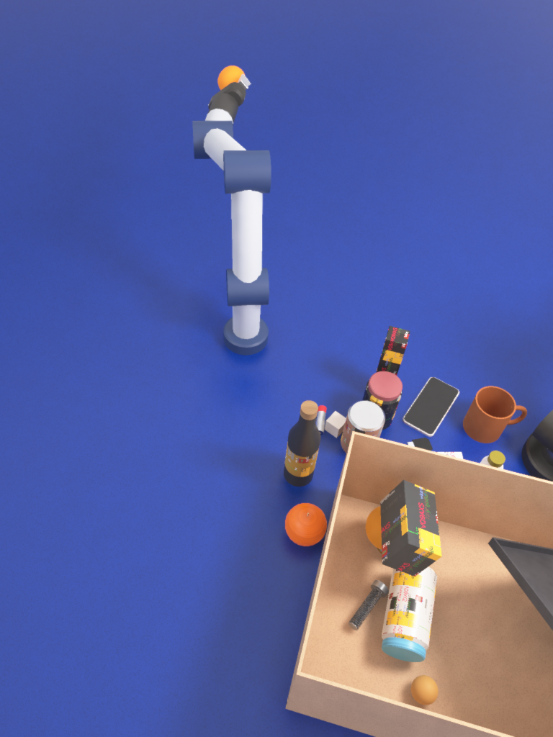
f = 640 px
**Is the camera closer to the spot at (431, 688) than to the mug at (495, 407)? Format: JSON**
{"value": true}

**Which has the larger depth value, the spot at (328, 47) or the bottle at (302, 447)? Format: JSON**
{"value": "spot at (328, 47)"}

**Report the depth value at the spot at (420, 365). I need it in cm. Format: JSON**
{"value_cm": 148}

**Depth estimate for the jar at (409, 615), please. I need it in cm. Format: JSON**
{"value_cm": 104}

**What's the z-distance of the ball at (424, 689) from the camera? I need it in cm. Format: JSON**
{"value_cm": 100}

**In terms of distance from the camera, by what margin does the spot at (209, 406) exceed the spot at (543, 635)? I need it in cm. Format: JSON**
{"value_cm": 27}

